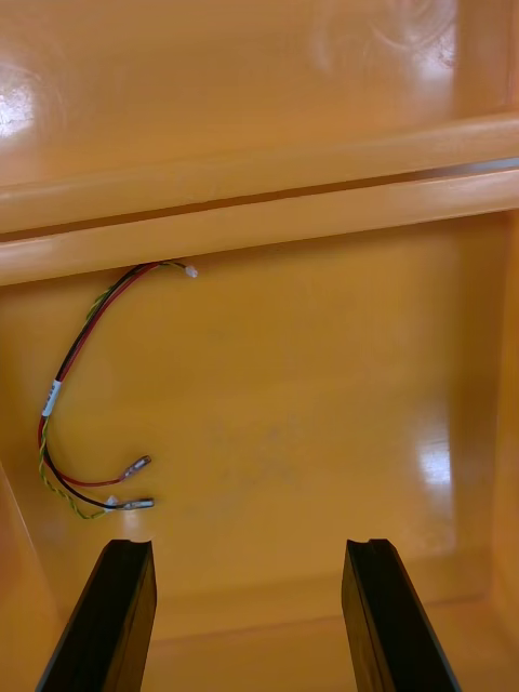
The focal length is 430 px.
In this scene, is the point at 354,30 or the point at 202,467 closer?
the point at 354,30

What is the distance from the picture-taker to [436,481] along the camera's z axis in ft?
0.896

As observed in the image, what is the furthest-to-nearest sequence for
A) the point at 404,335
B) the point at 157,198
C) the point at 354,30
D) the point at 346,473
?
the point at 346,473
the point at 404,335
the point at 354,30
the point at 157,198

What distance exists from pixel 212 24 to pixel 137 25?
0.033m

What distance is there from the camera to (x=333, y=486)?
26.9cm

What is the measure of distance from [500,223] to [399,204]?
106mm

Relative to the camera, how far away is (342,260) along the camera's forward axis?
22.5 centimetres

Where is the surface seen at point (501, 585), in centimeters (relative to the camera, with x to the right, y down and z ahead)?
(17.5, 16.7, 29.4)

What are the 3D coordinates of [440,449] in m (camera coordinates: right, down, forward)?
(0.119, 0.065, 0.266)

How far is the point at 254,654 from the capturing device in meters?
0.292

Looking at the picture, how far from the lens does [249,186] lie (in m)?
0.151

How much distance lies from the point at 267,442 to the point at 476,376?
5.12 inches

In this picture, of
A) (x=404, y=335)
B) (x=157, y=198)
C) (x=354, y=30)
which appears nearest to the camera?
(x=157, y=198)

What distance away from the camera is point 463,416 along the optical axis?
260 millimetres

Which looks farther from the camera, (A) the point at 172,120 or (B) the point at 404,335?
(B) the point at 404,335

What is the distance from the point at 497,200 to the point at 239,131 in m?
0.118

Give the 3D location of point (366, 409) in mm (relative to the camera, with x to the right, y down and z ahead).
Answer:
(69, 38, 253)

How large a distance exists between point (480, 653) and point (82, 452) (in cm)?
29.0

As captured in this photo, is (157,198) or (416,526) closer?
(157,198)

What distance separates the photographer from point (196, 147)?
204 millimetres

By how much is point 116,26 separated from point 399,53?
13.0 centimetres

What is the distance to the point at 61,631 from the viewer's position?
291mm

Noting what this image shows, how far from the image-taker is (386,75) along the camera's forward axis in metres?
0.200
